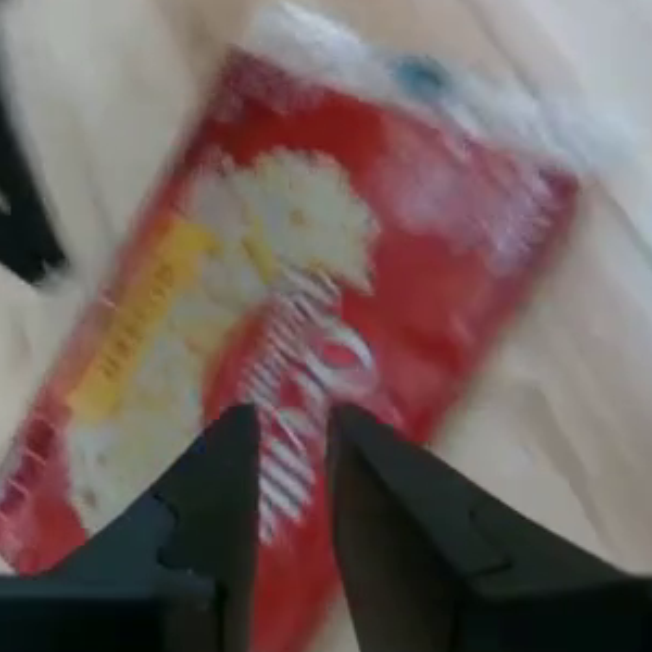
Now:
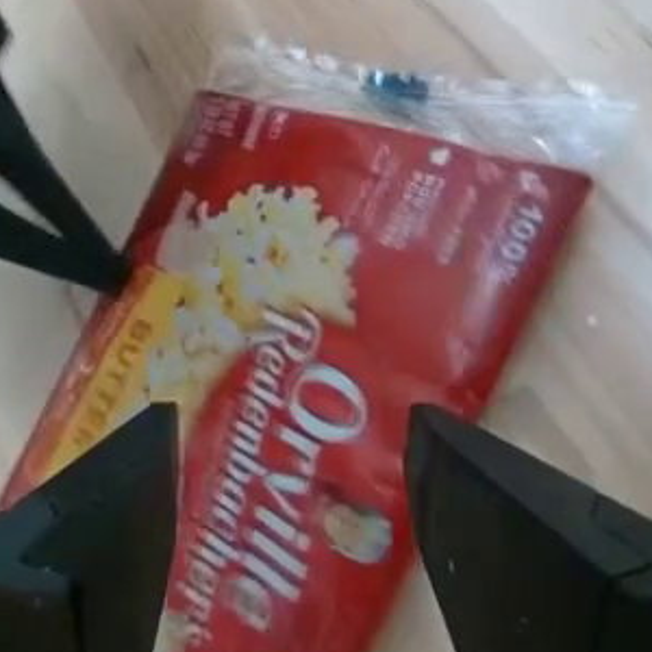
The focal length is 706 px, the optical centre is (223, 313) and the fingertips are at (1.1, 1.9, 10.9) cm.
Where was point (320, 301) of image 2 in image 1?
[340, 267]
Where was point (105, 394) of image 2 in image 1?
[132, 330]
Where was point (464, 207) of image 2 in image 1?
[475, 196]
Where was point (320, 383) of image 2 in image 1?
[336, 342]
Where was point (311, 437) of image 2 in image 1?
[325, 390]
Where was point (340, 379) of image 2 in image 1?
[354, 340]
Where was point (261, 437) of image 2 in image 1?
[279, 384]
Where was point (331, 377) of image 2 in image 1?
[346, 337]
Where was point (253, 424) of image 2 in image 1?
[272, 371]
